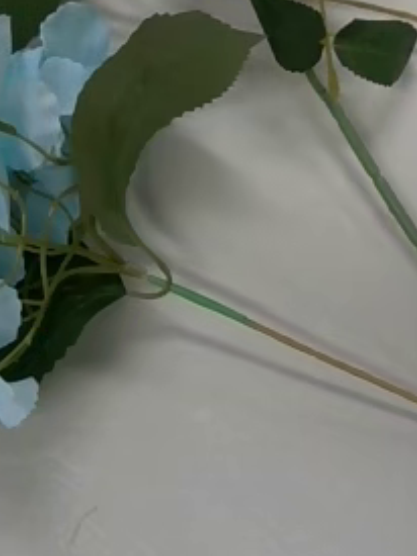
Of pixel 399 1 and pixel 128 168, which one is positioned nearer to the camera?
pixel 128 168

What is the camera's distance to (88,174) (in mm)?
285

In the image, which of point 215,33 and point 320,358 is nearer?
point 215,33

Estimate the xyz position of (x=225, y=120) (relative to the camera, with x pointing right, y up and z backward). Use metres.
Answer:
(0.008, 0.072, -0.355)

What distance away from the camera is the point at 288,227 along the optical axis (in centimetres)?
34.2

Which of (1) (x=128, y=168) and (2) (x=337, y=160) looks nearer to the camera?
(1) (x=128, y=168)

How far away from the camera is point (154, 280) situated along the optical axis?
33.7 centimetres

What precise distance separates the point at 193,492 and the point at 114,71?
162 millimetres

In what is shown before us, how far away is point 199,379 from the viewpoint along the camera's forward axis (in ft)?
1.083

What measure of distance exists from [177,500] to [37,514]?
0.173ft

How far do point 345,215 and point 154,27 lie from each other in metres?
0.122

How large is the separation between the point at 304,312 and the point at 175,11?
0.516 feet

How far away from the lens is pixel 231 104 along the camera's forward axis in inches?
14.04

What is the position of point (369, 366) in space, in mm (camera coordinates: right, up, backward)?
(65, -35, -326)

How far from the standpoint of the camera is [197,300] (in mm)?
336

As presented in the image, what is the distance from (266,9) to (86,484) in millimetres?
200

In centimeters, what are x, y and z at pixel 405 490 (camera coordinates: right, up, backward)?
(7.5, -7.9, -31.4)

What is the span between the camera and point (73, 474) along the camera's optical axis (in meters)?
0.327

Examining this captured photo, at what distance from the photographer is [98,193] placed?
0.963 feet

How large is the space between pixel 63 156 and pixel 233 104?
0.095 meters

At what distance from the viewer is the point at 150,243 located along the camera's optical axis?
34.5 centimetres
